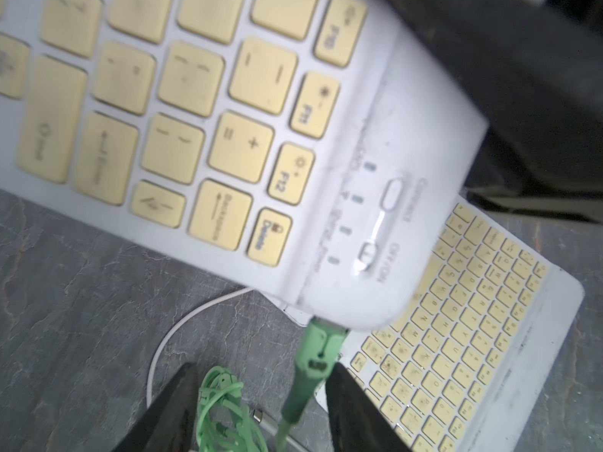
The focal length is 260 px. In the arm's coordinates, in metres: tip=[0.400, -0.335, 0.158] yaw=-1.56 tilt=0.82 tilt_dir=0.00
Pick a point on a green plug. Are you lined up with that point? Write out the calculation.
Green plug: pixel (319, 347)
Going straight down, the gripper lands at: (262, 344)
Offset right in the image ≈ 0.015 m
Offset up in the image ≈ 0.009 m
Image right, in the arm's axes = (cos(yaw), sin(yaw)) = (cos(-1.56), sin(-1.56)) = (0.011, -1.000)
Image up, in the arm's axes = (-sin(yaw), cos(yaw)) = (1.000, 0.011)
Move = offset right × image right + offset up × image up = 0.015 × (0.011, -1.000) + 0.009 × (1.000, 0.011) = (0.009, -0.015) m
Target = tip + move = (0.400, -0.335) + (0.009, -0.015) = (0.409, -0.350) m
Length of the move = √(0.009² + (-0.015)²) = 0.017 m
Lined up (within 0.02 m)? 0.017 < 0.02, so yes
